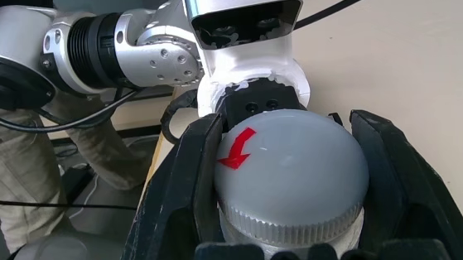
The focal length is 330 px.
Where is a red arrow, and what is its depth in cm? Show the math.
Position in the image: (235, 149)
Edges: (227, 167), (254, 131)
Size in pixels = sqrt((254 - 227)^2 + (167 - 131)^2) = 45 px
Real size ≈ 1.6 cm
Depth = focal length * real size / size in pixels = 330 * 1.6 / 45 = 11.7 cm
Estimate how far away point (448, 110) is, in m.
0.349
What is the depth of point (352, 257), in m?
0.062
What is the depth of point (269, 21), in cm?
14.4
